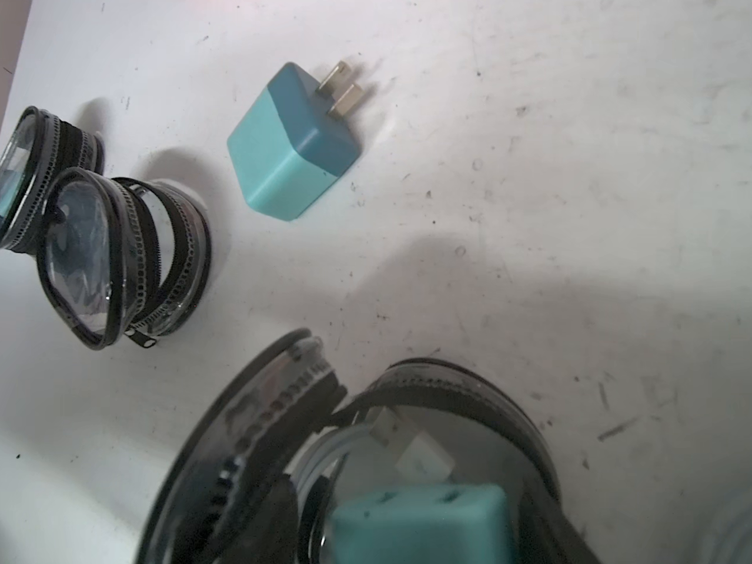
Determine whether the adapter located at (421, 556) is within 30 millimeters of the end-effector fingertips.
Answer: yes
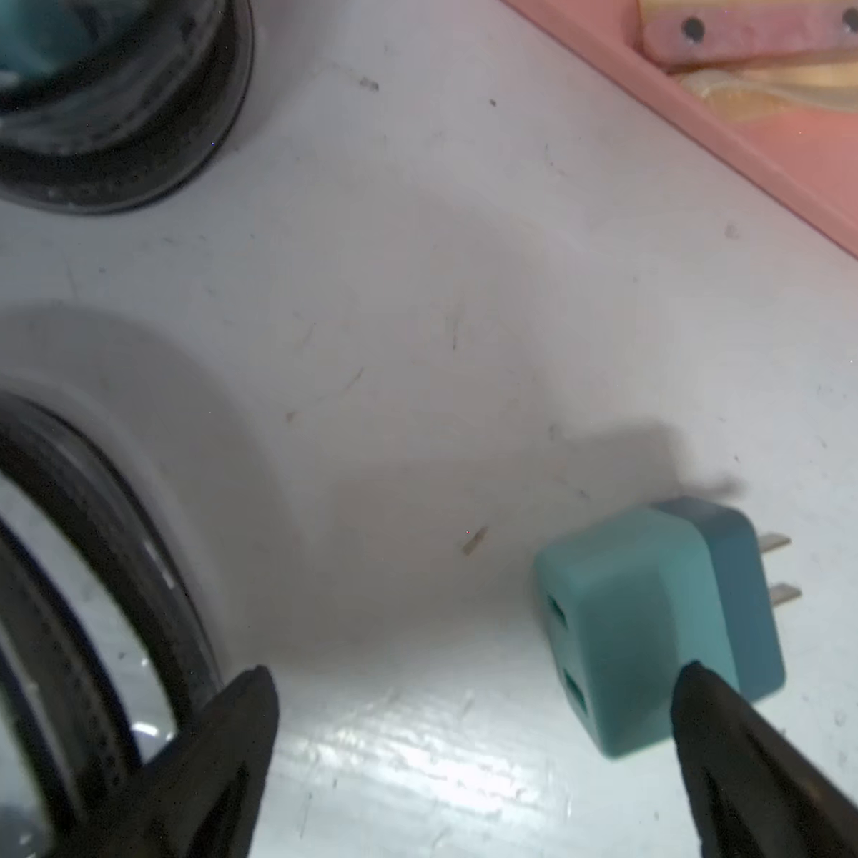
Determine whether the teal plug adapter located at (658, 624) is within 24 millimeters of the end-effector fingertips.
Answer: no
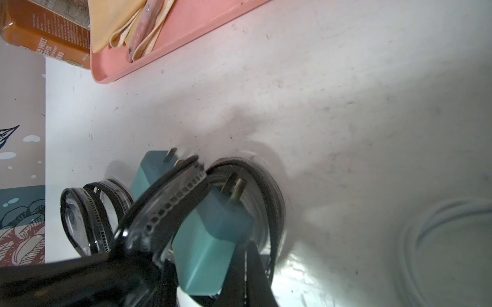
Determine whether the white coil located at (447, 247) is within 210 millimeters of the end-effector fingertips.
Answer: yes
